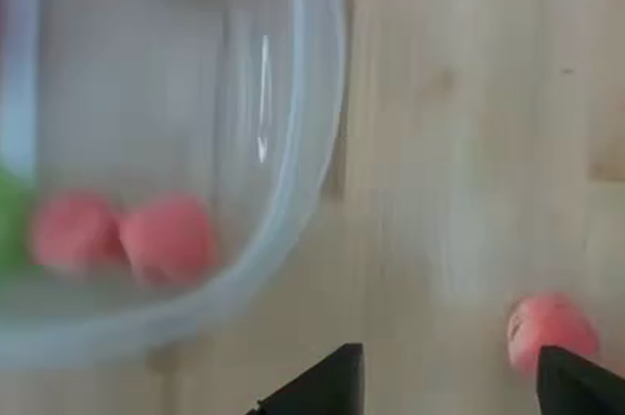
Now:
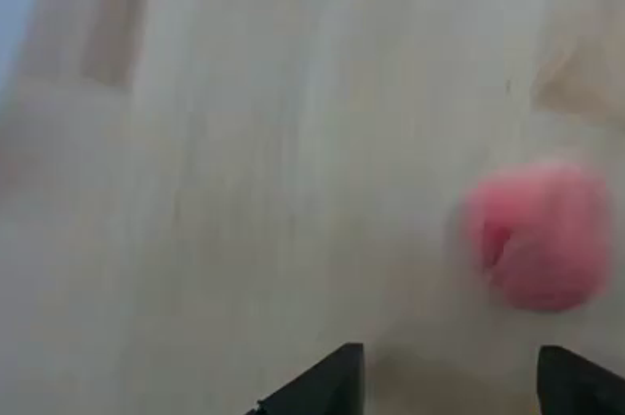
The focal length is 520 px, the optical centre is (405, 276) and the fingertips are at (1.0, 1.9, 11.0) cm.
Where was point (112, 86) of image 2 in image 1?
[334, 200]
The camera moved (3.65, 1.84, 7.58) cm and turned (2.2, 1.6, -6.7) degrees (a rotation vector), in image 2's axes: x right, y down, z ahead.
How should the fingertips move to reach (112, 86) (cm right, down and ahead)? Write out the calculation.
Same point in image 1: (334, 200)
Lens distortion: small
Without the rotation = (334, 200) rotated by (-2.2, -1.6, 6.7) degrees = (328, 211)
Disparity in x = 328 - 112 = 216 px
Pixels from centre = 328 - 405 = -77 px
Depth = (focal length * move right - pixels from centre * move ahead) / disparity = (520 * 3.65 - (-77) * 7.58) / 216 = (1898 - (-583.66)) / 216 = 2481.66 / 216 = 11.5 cm
Right of the camera ~ -6.6 cm
Down from the camera ~ -4.3 cm
From the fingertips = (right, down, depth) - fingertips = (-6.6, -4.3, 11.5) - (1.0, 1.9, 11.0) = (-7.6, -6.2, 0.5) cm
If I closed now, would that point be between the fingertips? no
